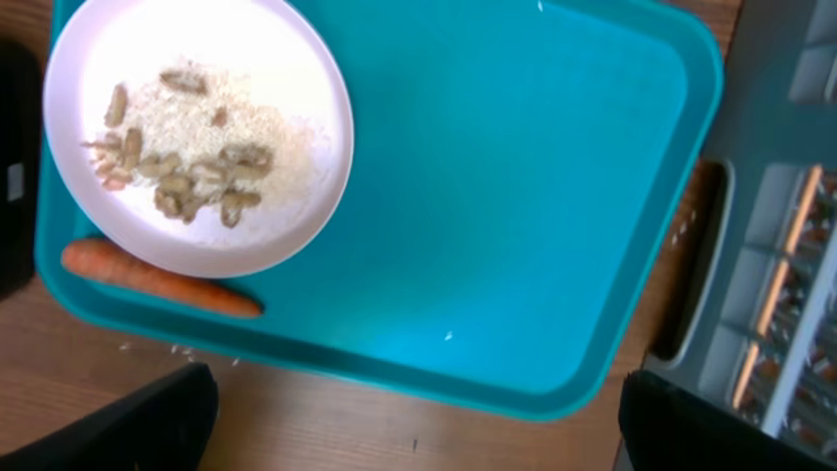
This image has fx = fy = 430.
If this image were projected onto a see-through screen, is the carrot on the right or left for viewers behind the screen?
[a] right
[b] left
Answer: a
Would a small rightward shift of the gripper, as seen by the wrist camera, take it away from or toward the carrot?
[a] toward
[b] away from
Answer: b
